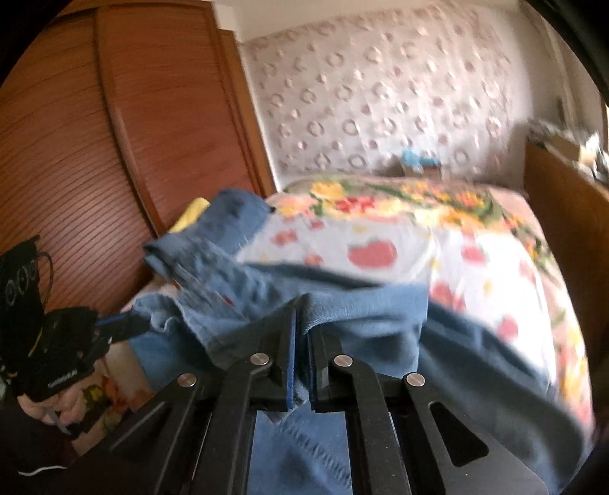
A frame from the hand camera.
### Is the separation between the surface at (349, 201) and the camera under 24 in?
No.

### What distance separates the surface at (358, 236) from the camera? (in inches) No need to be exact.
About 16 in from the camera.

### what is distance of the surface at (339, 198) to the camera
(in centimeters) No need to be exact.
I'd estimate 123 cm.

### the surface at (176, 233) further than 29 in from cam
No.

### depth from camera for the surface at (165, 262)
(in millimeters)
Approximately 384 mm.

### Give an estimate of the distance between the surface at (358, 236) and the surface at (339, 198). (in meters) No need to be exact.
About 0.88 m, straight-line.

